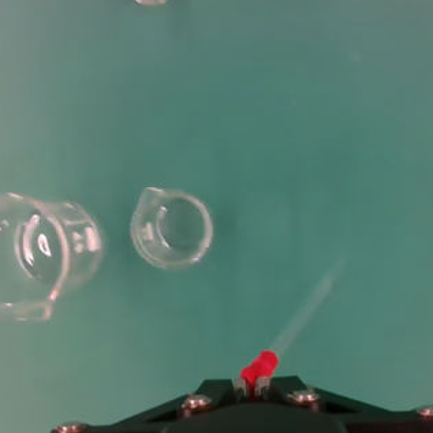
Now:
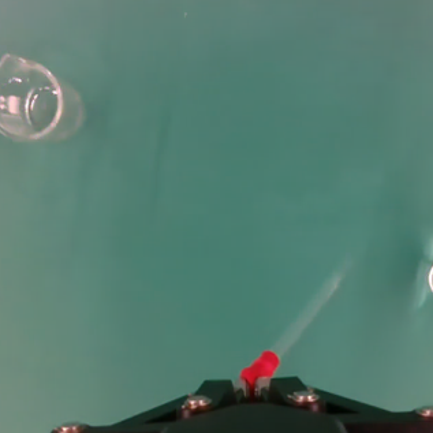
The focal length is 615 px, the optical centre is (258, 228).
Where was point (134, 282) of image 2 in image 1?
hidden
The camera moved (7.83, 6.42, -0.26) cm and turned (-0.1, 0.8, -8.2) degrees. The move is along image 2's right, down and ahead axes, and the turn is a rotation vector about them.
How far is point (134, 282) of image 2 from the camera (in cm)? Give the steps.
Same point in image 1: hidden, so can't triangulate
Depth by eye ~ 54.9 cm
